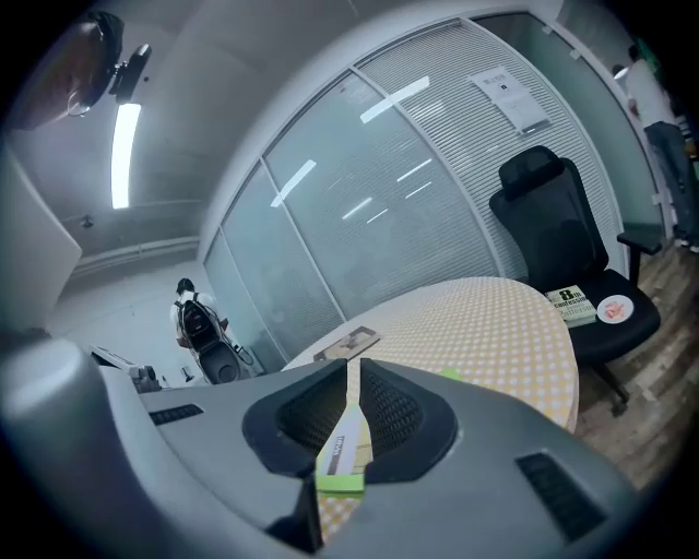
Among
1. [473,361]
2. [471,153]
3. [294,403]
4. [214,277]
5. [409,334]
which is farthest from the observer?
[214,277]

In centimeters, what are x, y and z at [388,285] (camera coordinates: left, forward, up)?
(-25.1, 106.3, -4.6)

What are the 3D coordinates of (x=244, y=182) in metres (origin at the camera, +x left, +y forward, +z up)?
(1.091, 1.394, 0.988)

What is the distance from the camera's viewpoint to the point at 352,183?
99.4cm

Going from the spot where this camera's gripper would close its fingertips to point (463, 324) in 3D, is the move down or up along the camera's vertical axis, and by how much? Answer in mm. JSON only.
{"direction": "down", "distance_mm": 62}

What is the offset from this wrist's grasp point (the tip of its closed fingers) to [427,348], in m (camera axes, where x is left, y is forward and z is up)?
(-0.192, 0.250, -0.115)

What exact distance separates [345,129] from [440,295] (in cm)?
119.5

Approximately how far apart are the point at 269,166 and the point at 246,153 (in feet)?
1.49

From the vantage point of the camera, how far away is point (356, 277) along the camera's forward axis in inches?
45.21

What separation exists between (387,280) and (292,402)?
1.03 m

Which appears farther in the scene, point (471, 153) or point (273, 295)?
point (273, 295)

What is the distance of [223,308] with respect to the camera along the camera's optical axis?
7.290 feet

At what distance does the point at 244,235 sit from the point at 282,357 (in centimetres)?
147.9

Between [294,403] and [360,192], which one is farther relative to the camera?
[360,192]

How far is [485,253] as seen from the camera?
0.77 m

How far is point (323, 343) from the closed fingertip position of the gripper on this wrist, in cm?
78.3

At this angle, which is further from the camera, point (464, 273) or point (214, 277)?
point (214, 277)

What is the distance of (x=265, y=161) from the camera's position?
1243 millimetres

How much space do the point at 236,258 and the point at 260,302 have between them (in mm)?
619

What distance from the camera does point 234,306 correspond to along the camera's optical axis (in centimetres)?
202.0

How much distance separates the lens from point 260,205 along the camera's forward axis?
4.524ft

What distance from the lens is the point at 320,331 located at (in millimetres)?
1421

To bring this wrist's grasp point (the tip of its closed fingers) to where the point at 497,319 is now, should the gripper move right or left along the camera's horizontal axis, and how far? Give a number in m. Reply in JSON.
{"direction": "right", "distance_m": 0.336}

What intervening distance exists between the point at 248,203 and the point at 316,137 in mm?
943

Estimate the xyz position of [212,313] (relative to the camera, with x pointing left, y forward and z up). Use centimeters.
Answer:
(130.8, 128.9, -33.8)

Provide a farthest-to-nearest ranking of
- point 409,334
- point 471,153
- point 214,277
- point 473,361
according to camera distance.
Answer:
point 214,277 > point 471,153 > point 409,334 > point 473,361

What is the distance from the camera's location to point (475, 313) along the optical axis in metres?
0.36
